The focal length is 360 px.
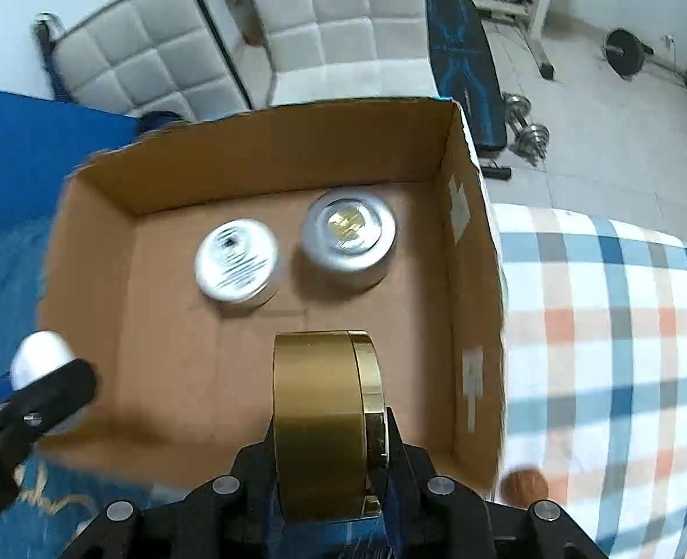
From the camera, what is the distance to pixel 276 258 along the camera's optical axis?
269 millimetres

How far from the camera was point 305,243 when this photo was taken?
0.822ft

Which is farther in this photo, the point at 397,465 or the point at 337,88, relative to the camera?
the point at 337,88

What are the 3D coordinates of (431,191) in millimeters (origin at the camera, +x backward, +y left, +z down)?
(-300, -77, -78)

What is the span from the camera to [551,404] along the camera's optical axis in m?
0.24

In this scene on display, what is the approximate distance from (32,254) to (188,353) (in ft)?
0.97

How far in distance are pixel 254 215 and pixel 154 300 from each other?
0.12 m

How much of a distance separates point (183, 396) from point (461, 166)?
0.29 meters

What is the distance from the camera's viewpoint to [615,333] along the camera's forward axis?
0.810ft

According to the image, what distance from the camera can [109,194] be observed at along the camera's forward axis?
0.923 feet

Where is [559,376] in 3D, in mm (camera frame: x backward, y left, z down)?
(-245, -179, 74)

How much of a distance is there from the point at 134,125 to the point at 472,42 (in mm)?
1190

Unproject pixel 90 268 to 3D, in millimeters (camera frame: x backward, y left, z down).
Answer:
(-260, 226, -17)

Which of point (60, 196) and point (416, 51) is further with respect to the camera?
point (416, 51)

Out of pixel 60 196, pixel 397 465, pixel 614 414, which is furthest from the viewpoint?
pixel 60 196

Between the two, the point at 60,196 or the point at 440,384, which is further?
the point at 60,196

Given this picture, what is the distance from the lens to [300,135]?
0.828ft

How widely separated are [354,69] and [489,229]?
77.0 cm

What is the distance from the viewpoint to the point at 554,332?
25.6cm

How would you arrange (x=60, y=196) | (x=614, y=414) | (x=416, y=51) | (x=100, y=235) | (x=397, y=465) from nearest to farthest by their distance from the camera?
(x=397, y=465) → (x=614, y=414) → (x=100, y=235) → (x=60, y=196) → (x=416, y=51)

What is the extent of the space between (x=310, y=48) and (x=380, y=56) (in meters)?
0.17

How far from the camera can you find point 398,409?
0.828 ft

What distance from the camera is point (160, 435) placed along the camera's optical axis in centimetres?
26.3
